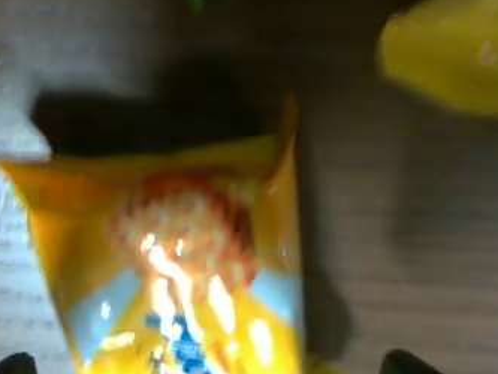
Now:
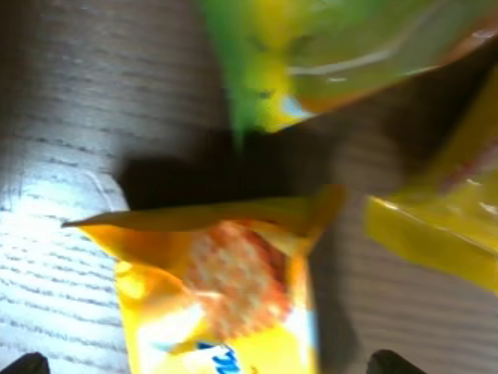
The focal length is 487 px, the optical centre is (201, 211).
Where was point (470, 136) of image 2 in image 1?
out of view
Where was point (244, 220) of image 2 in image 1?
moved
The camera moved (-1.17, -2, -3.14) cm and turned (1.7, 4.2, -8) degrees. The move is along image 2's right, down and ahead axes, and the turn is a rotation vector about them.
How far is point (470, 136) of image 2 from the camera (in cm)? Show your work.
Same point in image 1: out of view, so can't triangulate
Depth by eye ≈ 10.6 cm
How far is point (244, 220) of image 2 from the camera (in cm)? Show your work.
Same point in image 1: it moved, so can't triangulate
Depth by eye ≈ 10.7 cm
